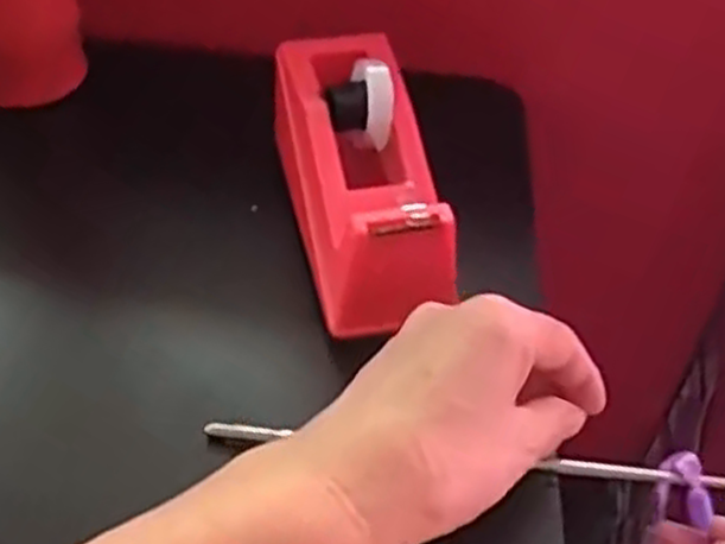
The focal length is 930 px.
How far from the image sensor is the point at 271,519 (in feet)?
0.85

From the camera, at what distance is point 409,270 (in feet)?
1.32

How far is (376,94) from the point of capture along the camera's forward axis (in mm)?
440

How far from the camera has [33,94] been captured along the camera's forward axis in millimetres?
549

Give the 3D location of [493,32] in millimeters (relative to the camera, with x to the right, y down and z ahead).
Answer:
(90, -164, 645)

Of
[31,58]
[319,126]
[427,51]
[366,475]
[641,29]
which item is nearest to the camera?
[366,475]

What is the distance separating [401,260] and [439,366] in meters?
0.10

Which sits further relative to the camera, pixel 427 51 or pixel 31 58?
pixel 427 51

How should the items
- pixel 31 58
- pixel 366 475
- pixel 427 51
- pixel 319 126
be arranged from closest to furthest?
pixel 366 475
pixel 319 126
pixel 31 58
pixel 427 51

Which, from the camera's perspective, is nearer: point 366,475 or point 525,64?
point 366,475

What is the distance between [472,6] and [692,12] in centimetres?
14.3

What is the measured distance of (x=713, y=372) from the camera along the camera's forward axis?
0.72m

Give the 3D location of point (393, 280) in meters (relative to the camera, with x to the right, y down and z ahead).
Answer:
(0.013, 0.004, 0.405)

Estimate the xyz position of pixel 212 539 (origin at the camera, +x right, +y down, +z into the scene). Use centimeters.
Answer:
(-4.1, 7.3, 25.5)

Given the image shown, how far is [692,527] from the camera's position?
14.95 inches

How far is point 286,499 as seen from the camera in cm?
26.8

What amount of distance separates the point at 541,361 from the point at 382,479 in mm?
89

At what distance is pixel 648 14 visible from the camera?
592mm

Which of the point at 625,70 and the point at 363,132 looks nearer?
the point at 363,132

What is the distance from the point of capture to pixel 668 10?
0.58m

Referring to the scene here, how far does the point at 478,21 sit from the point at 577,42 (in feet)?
0.23

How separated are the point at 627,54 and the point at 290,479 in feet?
1.42

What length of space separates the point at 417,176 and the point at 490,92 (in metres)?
0.14
